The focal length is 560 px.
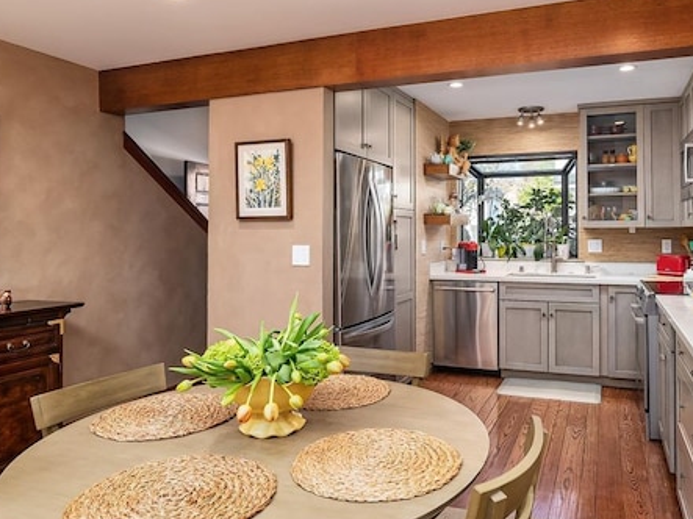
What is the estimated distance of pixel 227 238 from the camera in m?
3.68

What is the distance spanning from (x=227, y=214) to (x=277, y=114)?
71 cm

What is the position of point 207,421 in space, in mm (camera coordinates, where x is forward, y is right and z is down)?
(1661, -399, 471)

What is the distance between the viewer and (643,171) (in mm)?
4717

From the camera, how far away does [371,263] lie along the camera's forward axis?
3978 mm

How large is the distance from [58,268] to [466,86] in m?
3.21

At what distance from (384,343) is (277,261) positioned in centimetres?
115

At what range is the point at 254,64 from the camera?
138 inches

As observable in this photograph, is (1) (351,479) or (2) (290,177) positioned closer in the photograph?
(1) (351,479)

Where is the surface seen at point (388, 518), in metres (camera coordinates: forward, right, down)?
(1.06, 0.08, 0.50)

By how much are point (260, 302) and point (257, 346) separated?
2.04 meters

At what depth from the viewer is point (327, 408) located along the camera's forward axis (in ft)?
5.73

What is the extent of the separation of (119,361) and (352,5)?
290 cm

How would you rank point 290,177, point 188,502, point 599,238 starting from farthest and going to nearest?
point 599,238 → point 290,177 → point 188,502

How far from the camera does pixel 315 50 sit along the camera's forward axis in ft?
10.9

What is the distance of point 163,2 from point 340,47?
3.11 ft

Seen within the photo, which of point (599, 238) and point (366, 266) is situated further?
point (599, 238)

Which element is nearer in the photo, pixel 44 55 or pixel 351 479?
pixel 351 479

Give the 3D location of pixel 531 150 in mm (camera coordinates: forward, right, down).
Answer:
(5482, 1868, -1098)

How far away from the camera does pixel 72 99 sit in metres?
3.84

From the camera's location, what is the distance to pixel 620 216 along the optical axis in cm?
496

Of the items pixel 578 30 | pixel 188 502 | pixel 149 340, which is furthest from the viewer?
pixel 149 340

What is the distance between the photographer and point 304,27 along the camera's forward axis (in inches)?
124
